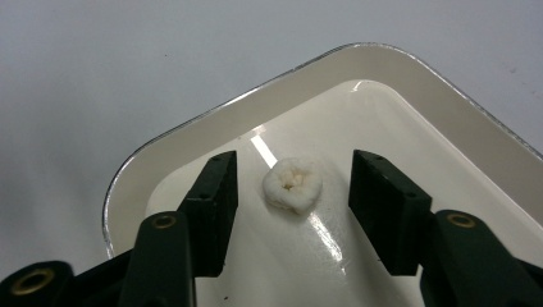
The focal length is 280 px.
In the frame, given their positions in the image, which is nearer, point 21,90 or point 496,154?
point 496,154

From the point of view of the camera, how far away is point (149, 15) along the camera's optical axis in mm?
189

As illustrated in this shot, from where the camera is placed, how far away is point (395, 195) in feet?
0.229

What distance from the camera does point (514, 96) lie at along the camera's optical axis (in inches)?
5.27

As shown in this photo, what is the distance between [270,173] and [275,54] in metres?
0.082

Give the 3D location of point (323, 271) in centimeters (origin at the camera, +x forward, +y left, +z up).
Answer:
(10.2, -1.9, -4.4)

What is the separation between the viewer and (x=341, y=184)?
0.386 feet

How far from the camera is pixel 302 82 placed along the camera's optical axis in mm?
133

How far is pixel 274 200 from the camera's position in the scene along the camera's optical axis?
0.109m

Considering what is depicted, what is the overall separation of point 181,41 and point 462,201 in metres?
0.172

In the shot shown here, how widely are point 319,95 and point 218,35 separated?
79 millimetres

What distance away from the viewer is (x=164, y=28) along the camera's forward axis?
18.1 centimetres

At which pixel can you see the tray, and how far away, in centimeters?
(192,137), 12.3 centimeters

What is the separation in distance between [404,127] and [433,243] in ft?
0.255

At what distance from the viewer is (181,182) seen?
12.5 cm

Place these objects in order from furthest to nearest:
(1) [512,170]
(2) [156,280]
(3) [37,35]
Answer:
(3) [37,35] → (1) [512,170] → (2) [156,280]

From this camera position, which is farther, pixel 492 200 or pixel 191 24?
pixel 191 24

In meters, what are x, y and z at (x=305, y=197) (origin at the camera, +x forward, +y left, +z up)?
(0.105, -0.013, -0.017)
